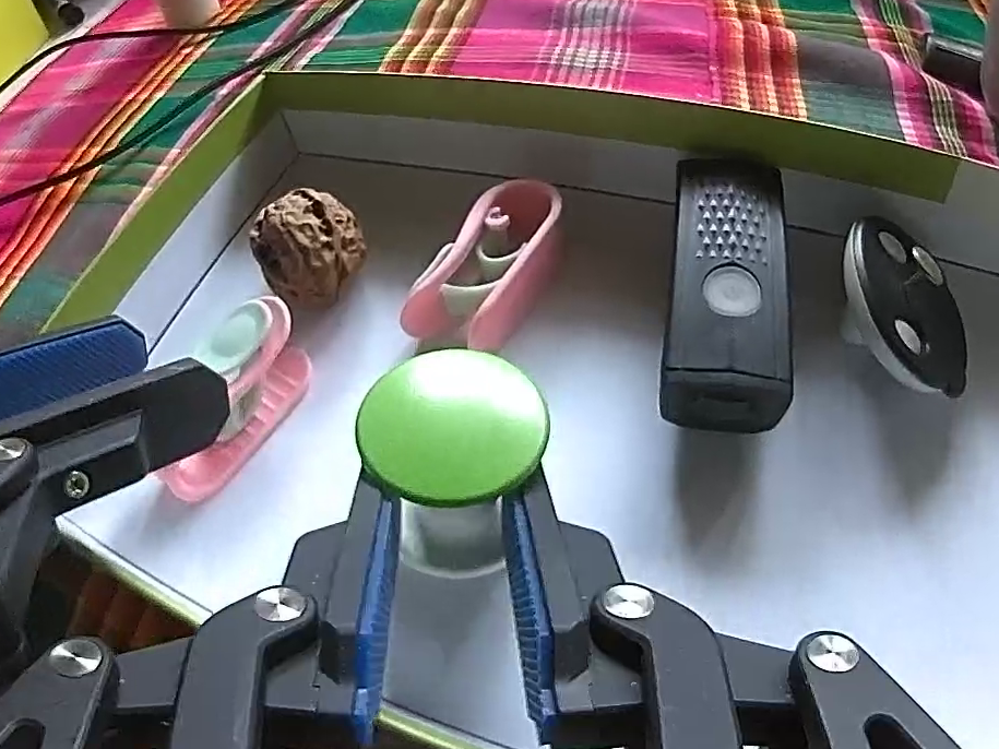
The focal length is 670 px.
<question>Which side of the photo is the walnut on, right or left?</question>
<answer>Left.</answer>
<question>Which side of the image has the walnut in it, right or left?</question>
<answer>Left.</answer>
